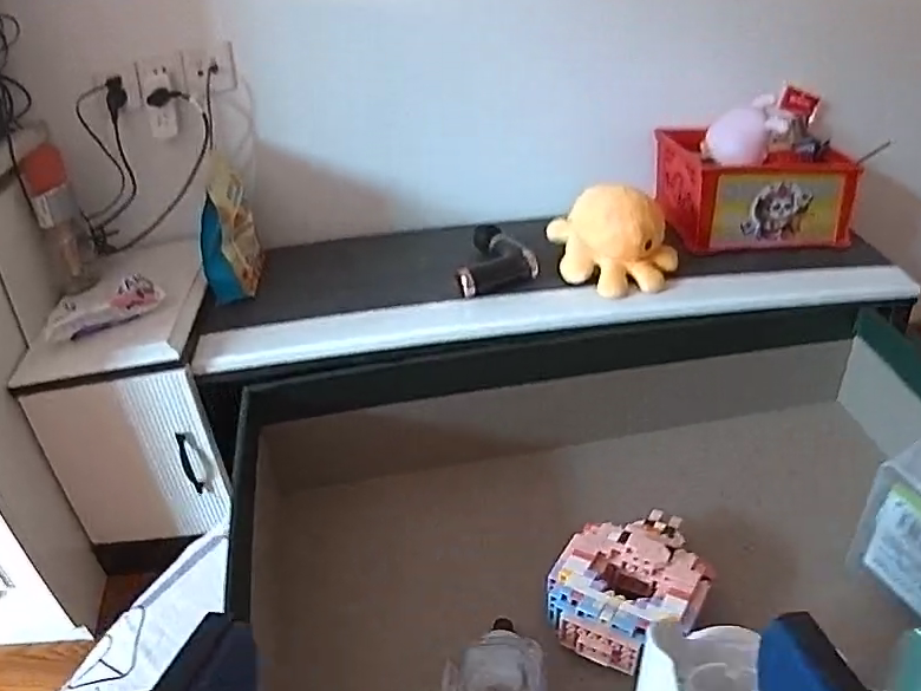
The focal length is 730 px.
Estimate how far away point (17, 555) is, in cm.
90.9
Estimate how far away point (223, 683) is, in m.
0.093
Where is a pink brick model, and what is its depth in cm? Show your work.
Position in the image: (632, 575)
Edges: (559, 639), (684, 539)
Size in the image = √((684 - 559)² + (639 - 539)²) = 160 px
Real size ≈ 5.5 cm
Distance from the camera = focal length × real size / size in the image = 730 × 5.5 / 160 = 25.1 cm
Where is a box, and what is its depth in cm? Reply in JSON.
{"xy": [789, 202], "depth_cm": 114.5}
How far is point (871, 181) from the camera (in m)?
1.377
